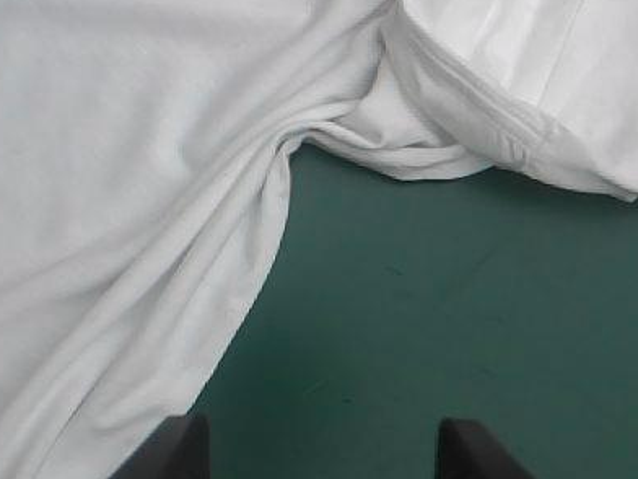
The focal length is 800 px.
To aim at the cloth at (57,106), where should the TCP go, across and up or down?
Options: 10.3 cm to the right, then 1.8 cm up | 10.3 cm to the left, then 1.8 cm up
10.3 cm to the left, then 1.8 cm up
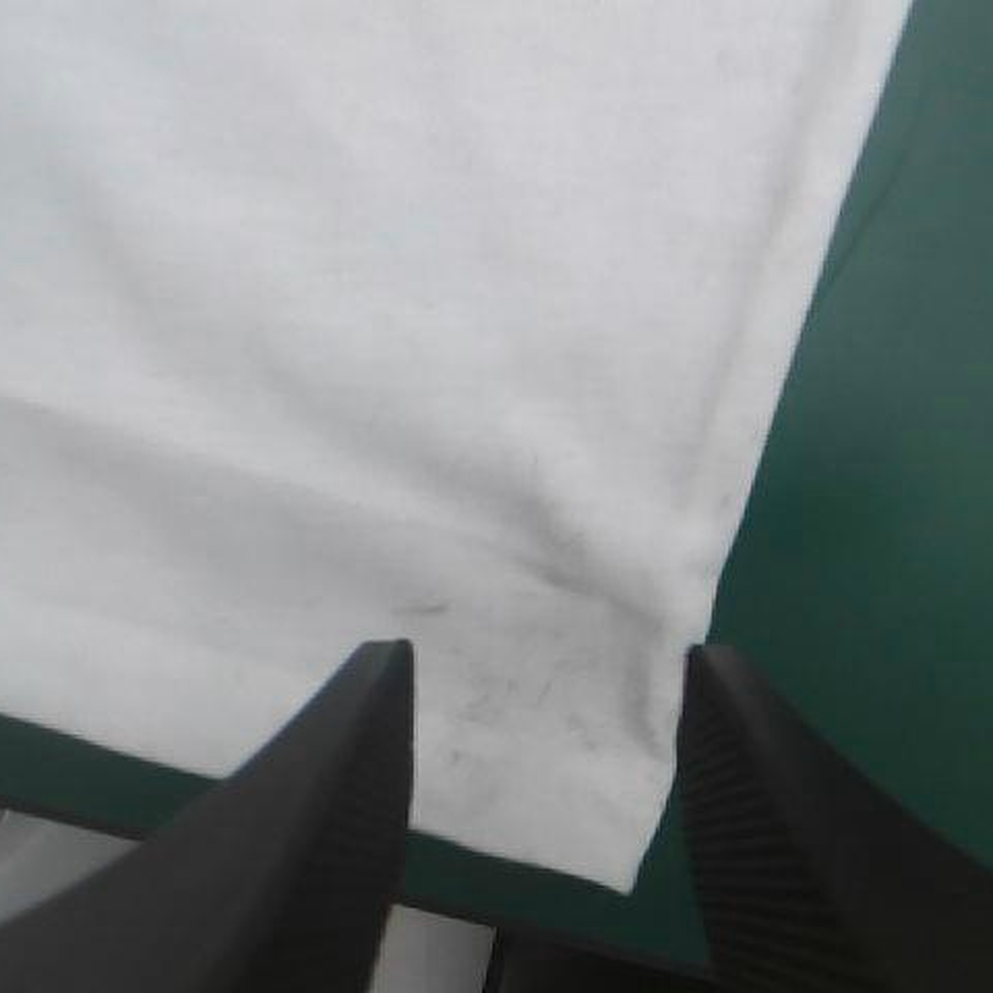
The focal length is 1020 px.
To aim at the cloth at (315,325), where should the TCP go, across and up or down?
Options: 3.9 cm to the left, then 3.1 cm up | 3.9 cm to the left, then 3.1 cm down | 3.9 cm to the right, then 3.1 cm up | 3.9 cm to the right, then 3.1 cm down
3.9 cm to the left, then 3.1 cm up
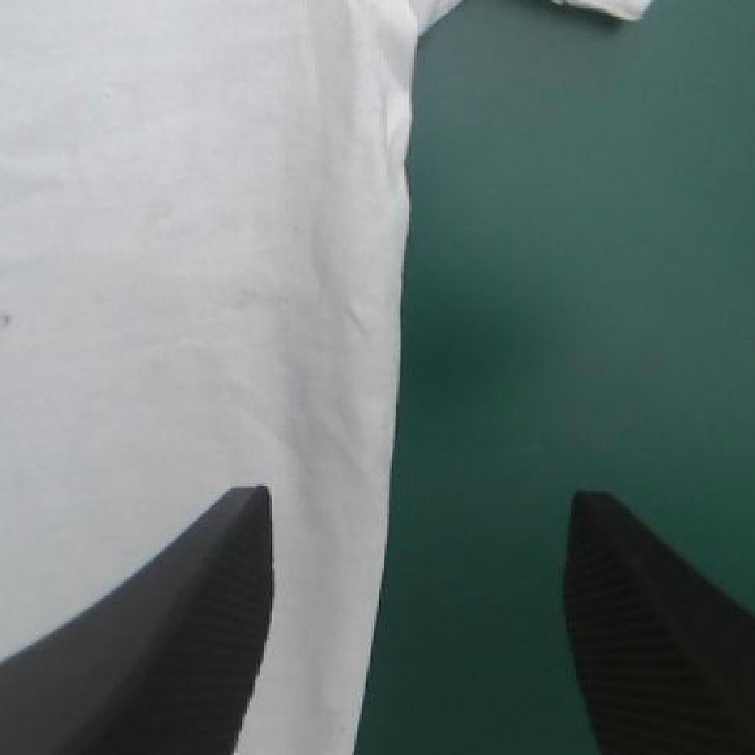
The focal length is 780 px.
To aim at the white T-shirt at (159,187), where should the TCP go, across and up or down?
Options: 5.6 cm to the right, then 4.5 cm down | 5.6 cm to the right, then 4.5 cm up | 5.6 cm to the left, then 4.5 cm down | 5.6 cm to the left, then 4.5 cm up
5.6 cm to the left, then 4.5 cm up
